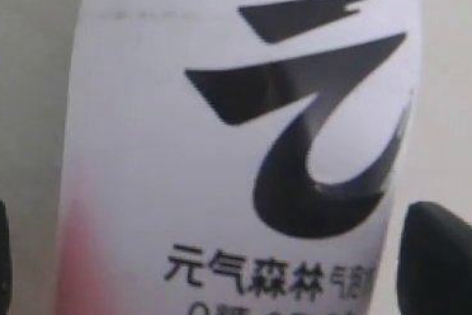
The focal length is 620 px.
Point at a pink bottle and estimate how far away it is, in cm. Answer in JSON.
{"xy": [246, 70], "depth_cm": 9.2}
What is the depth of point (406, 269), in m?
0.117
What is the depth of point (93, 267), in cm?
9.5
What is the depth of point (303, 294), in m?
0.094
